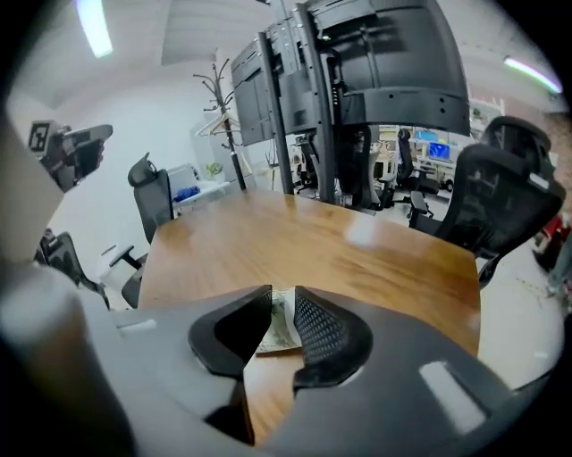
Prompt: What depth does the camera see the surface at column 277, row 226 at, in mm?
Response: 367 millimeters.

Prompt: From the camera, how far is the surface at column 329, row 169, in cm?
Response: 41.8 centimeters.

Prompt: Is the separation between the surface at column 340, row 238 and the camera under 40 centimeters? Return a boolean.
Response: True

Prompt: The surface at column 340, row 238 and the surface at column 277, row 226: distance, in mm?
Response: 167 millimeters.

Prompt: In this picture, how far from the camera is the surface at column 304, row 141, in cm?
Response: 174.7 centimeters.

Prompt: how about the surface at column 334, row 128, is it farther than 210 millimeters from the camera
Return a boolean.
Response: True

